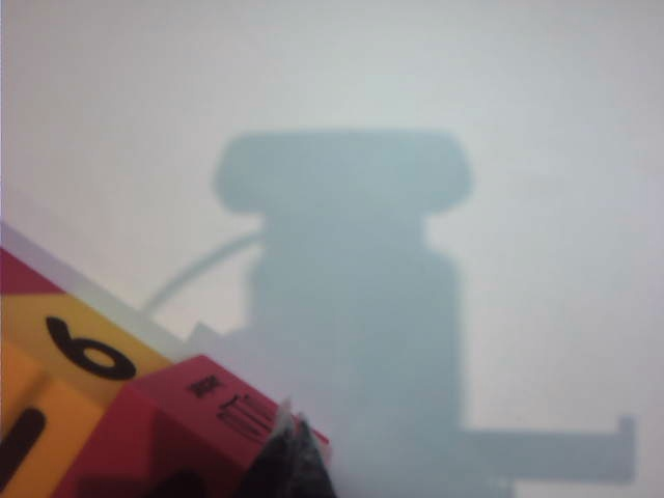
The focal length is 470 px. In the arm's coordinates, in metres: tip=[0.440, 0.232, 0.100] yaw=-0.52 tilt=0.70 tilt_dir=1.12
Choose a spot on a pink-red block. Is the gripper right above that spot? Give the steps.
Pink-red block: pixel (197, 414)
Where the gripper would land: (323, 387)
Error right in the picture ≈ -0.026 m
Error up in the picture ≈ 0.000 m
Picture right, in the arm's axes = (cos(yaw), sin(yaw)) = (cos(-0.52), sin(-0.52)) = (0.868, -0.497)
Picture up, in the arm's axes = (-sin(yaw), cos(yaw)) = (0.497, 0.868)
Move = error right × picture right + error up × picture up = -0.026 × (0.868, -0.497) + 0.000 × (0.497, 0.868) = (-0.023, 0.013) m
Target = tip + move = (0.440, 0.232) + (-0.023, 0.013) = (0.417, 0.245) m
Distance to move = √((-0.023)² + 0.013²) = 0.026 m
Lined up (within 0.02 m)? 0.026 ≥ 0.02, so no
